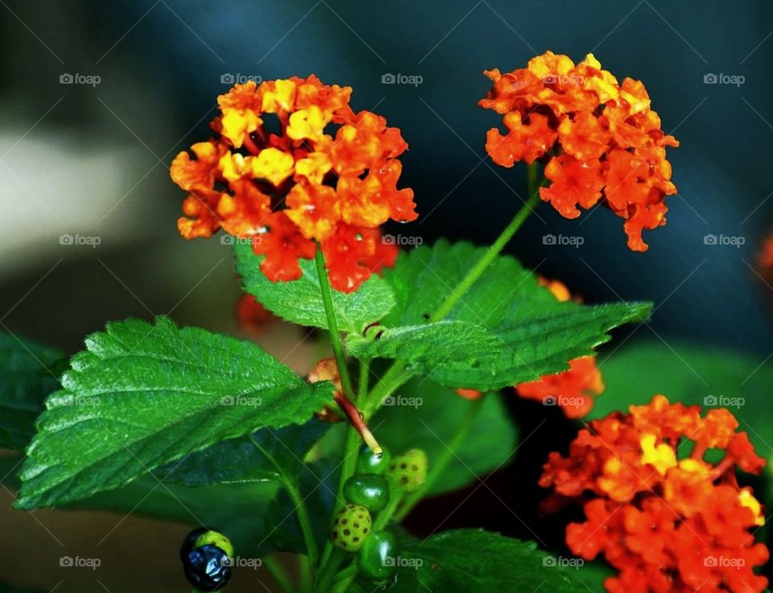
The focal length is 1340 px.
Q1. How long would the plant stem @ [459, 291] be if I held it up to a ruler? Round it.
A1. Approx. 2 inches.

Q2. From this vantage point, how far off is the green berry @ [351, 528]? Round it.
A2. Approx. 8 inches.

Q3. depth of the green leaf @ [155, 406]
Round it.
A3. Approx. 8 inches.

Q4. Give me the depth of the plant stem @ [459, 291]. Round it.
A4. Approx. 9 inches.

